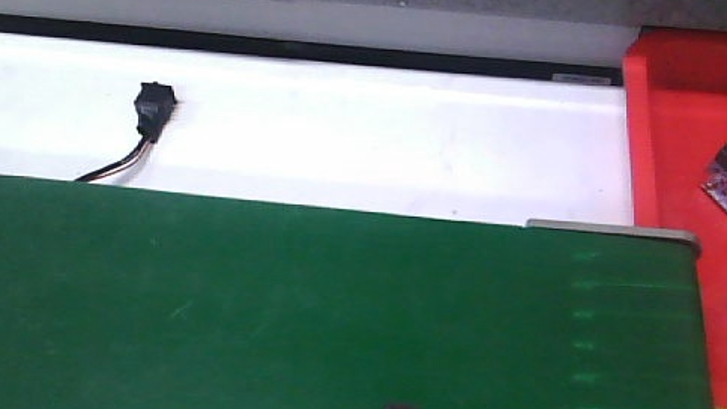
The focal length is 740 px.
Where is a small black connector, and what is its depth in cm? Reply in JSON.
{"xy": [156, 99], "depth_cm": 47.1}
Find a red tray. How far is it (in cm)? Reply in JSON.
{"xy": [690, 81], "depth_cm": 46.9}
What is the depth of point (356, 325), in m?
0.317
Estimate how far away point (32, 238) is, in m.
0.344
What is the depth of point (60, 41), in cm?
52.2
